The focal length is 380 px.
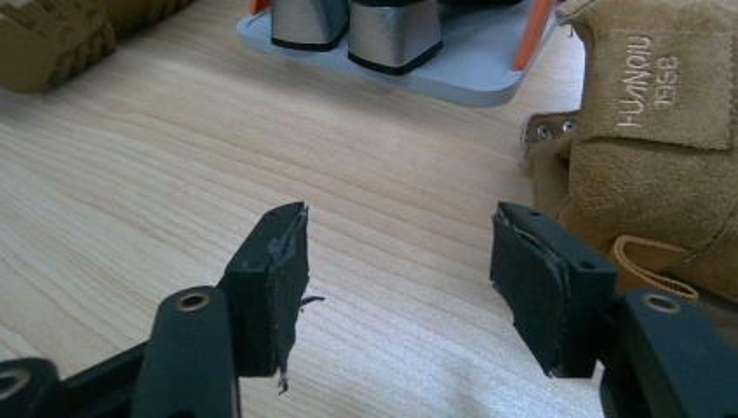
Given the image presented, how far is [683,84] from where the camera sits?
10.6 cm

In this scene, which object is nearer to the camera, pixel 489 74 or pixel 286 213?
pixel 286 213

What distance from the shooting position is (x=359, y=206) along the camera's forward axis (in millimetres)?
198

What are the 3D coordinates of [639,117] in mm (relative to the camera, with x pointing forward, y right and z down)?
(107, 77, -26)

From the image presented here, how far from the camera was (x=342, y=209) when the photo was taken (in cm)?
19.8

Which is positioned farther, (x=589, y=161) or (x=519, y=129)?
(x=519, y=129)

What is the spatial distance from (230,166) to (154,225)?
5.3 cm

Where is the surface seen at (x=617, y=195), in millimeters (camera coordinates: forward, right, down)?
(110, 73, -4)

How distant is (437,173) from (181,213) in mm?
142

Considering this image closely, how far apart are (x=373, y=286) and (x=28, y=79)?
327 mm

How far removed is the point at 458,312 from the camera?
0.516ft

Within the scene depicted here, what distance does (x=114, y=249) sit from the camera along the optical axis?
196mm

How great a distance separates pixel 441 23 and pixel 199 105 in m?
0.194

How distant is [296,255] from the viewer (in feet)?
0.285

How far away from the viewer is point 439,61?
0.856 ft

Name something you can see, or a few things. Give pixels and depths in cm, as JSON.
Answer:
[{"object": "silver heels", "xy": [392, 35], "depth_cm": 23.2}]

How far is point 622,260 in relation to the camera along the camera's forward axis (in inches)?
4.40

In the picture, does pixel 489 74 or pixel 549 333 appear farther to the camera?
pixel 489 74
